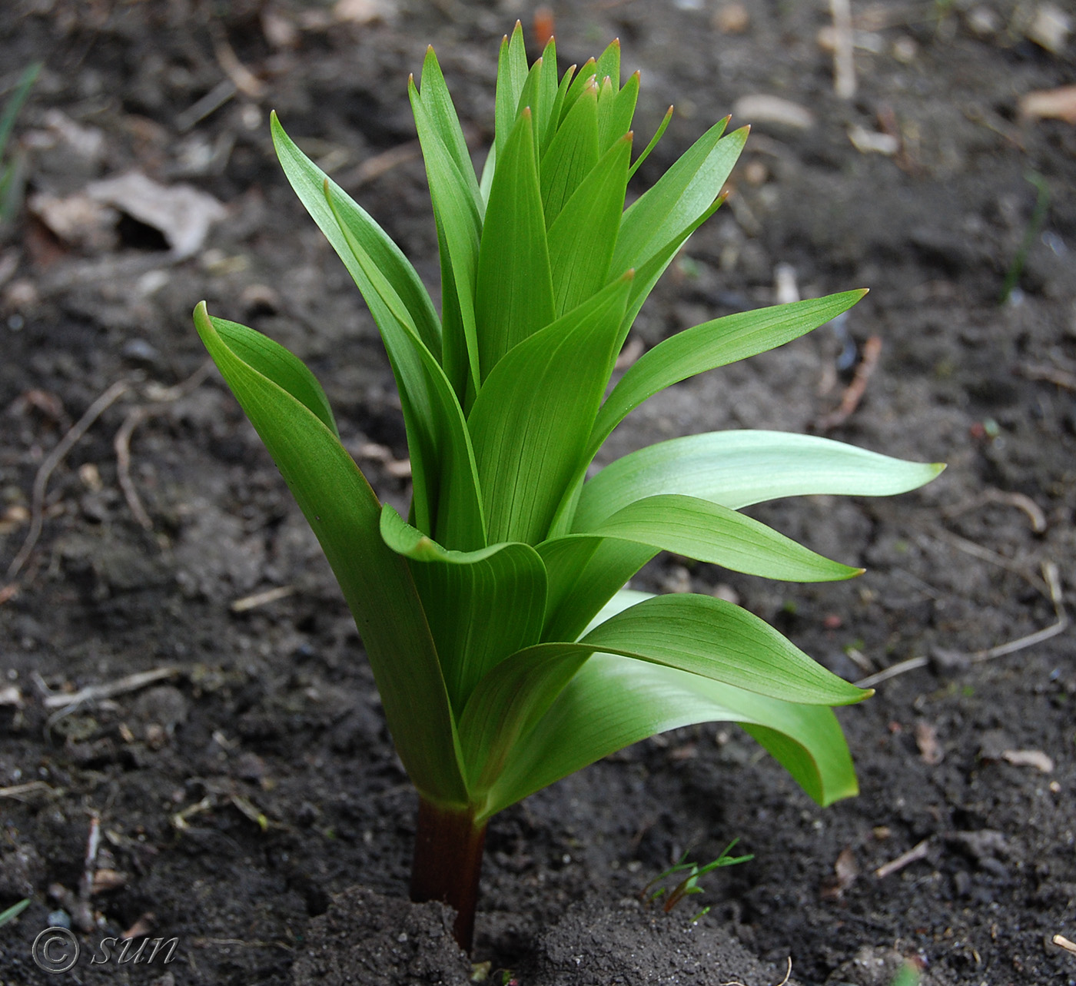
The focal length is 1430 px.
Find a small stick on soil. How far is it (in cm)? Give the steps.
Pixel: (989, 652)
Opposite edges: (858, 685), (1062, 606)
Size in the image = √((1062 - 858)² + (685 - 606)²) = 219 px
Real size ≈ 7.5 cm
Distance from the camera = focal length × real size / size in the image = 1430 × 7.5 / 219 = 49.0 cm
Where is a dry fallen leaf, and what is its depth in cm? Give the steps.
Pixel: (163, 209)
Opposite edges: (91, 182), (209, 227)
Size in the image = √((209 - 91)² + (227 - 182)²) = 126 px
Real size ≈ 5.8 cm
Distance from the camera = focal length × real size / size in the image = 1430 × 5.8 / 126 = 65.8 cm
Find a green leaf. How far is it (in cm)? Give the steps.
Pixel: (350, 556)
Opposite edges: (204, 303), (466, 802)
Size in the image = √((466 - 204)² + (802 - 303)²) = 564 px
Real size ≈ 13.5 cm
Distance from the camera = focal length × real size / size in the image = 1430 × 13.5 / 564 = 34.2 cm
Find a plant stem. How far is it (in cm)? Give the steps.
Pixel: (449, 864)
Opposite edges: (439, 808), (465, 951)
Size in the image = √((465 - 439)² + (951 - 808)²) = 145 px
Real size ≈ 3.9 cm
Distance from the camera = focal length × real size / size in the image = 1430 × 3.9 / 145 = 38.5 cm
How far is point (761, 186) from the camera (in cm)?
68.2
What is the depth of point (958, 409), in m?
0.587
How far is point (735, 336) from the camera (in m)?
0.339
